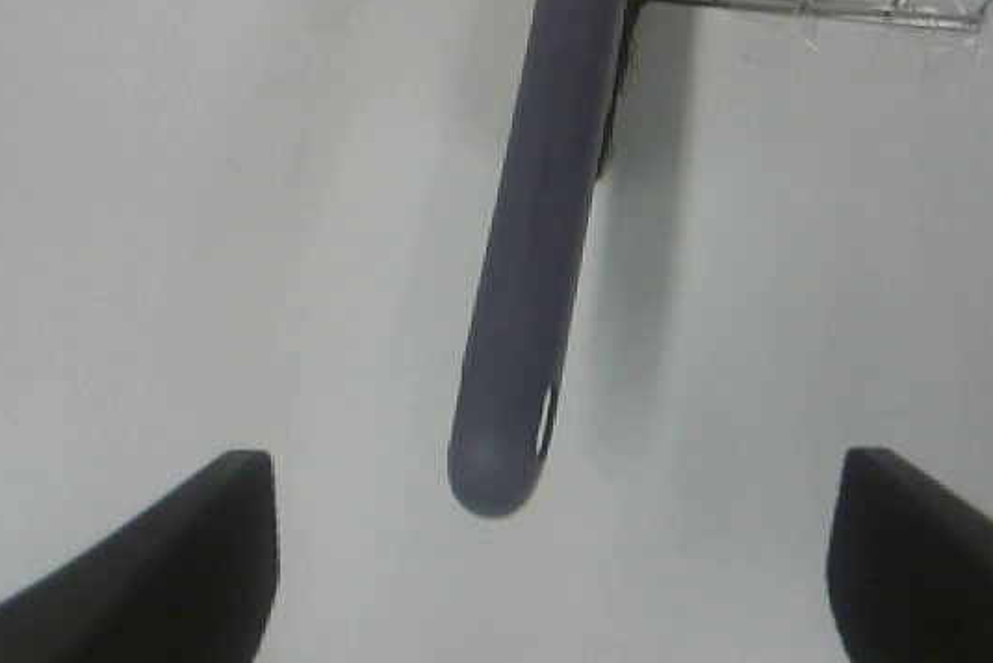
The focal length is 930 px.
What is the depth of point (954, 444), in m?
0.38
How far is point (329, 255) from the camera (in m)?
0.40
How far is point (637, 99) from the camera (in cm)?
40.9
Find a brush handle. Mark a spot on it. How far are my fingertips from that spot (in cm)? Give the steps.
Where the fingertips would meet: pixel (555, 515), depth ≈ 12.0 cm
Brush handle: pixel (505, 409), depth ≈ 25.2 cm
Forward = object depth - fingertip depth = 25.2 - 12.0 = 13.2 cm
Right of the fingertips ≈ -1.3 cm
Down from the fingertips ≈ 0.5 cm
Total distance = sqrt(forward^2 + right^2 + down^2) = sqrt(13.2^2 + (-1.3)^2 + 0.5^2) = 13.3 cm
